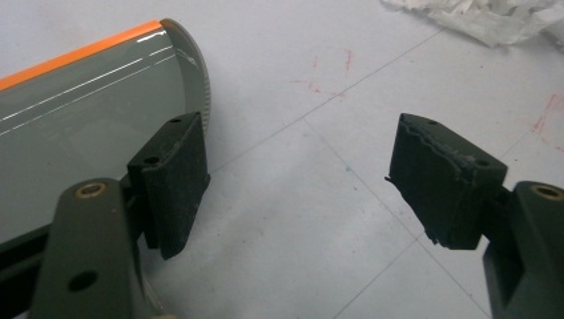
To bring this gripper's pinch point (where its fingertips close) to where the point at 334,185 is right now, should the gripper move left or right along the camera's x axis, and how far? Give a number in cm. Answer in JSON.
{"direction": "right", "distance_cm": 2.4}

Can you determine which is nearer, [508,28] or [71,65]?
[71,65]

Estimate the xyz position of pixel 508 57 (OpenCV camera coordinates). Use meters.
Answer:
(0.165, -0.074, 0.208)

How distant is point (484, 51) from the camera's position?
21.1 cm

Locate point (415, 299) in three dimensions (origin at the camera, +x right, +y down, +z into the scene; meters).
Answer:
(0.063, 0.066, 0.135)

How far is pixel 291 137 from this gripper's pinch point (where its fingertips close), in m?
0.065

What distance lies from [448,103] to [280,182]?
12.4cm

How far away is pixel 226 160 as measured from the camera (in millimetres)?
163

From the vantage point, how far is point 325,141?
172 millimetres

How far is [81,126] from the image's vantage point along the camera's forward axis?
16.7 centimetres

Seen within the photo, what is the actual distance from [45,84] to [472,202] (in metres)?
0.228

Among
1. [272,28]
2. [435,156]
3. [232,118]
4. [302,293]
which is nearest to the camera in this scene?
[435,156]

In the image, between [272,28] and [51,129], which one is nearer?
[51,129]

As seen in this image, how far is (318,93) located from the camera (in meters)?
0.188

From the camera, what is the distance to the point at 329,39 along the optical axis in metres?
0.210

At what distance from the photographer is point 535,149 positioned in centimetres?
17.3

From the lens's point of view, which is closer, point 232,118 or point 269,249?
point 269,249

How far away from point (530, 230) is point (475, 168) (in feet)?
0.061

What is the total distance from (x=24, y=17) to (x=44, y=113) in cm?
9.2

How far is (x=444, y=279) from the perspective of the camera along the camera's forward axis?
13.9 cm

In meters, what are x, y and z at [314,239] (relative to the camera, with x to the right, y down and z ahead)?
(0.016, 0.040, 0.145)

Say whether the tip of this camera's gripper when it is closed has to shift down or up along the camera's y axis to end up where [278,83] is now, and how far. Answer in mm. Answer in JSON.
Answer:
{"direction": "up", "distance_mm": 46}

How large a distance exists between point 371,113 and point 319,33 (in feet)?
0.249

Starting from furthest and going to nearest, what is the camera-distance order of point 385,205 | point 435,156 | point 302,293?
point 385,205, point 302,293, point 435,156

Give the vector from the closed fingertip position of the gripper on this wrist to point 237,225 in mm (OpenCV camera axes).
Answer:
(-27, 38, 39)

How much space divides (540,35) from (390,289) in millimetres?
232

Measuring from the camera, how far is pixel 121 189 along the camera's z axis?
76mm
